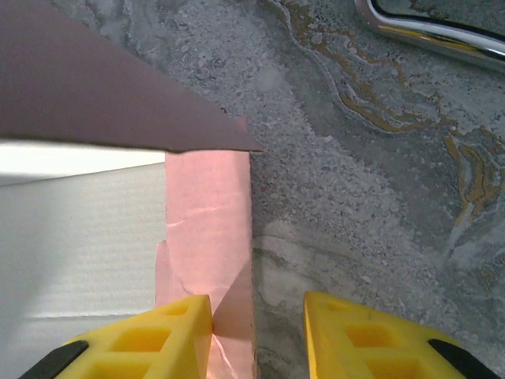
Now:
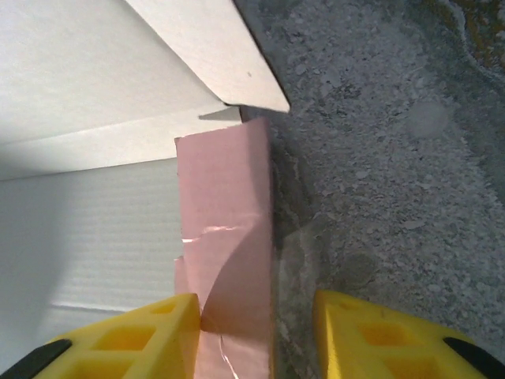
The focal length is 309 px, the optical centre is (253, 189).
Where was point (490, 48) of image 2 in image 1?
[304, 33]
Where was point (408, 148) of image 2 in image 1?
[256, 99]
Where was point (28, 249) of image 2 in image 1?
out of view
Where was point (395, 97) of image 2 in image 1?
[248, 65]
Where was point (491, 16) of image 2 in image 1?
[305, 14]
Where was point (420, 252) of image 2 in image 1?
[265, 171]
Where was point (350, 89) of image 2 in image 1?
[218, 61]
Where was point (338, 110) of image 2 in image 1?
[210, 76]
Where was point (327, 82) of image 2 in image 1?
[203, 57]
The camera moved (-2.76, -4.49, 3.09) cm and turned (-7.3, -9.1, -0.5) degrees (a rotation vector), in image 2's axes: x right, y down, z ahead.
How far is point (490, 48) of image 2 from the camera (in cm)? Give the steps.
Same point in image 1: (304, 33)
Lens distortion: small
With the camera's turn undone = (304, 33) rotated by (7.3, 9.1, 0.5) degrees = (364, -28)
Parallax in x = 364 - 490 = -126 px
Pixels from centre = 364 - 253 = 111 px
Depth = (focal length × move right - pixels from centre × move ahead) / parallax = (309 × (-2.76) - 111 × 3.09) / (-126) = (-852.84 - 342.99) / (-126) = -1195.83 / (-126) = 9.5 cm
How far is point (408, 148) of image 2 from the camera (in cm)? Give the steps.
Same point in image 1: (256, 99)
Lens distortion: small
With the camera's turn undone = (256, 99) rotated by (7.3, 9.1, 0.5) degrees = (308, 53)
Parallax in x = 308 - 408 = -100 px
Pixels from centre = 308 - 253 = 55 px
Depth = (focal length × move right - pixels from centre × move ahead) / parallax = (309 × (-2.76) - 55 × 3.09) / (-100) = (-852.84 - 169.95) / (-100) = -1022.79 / (-100) = 10.2 cm
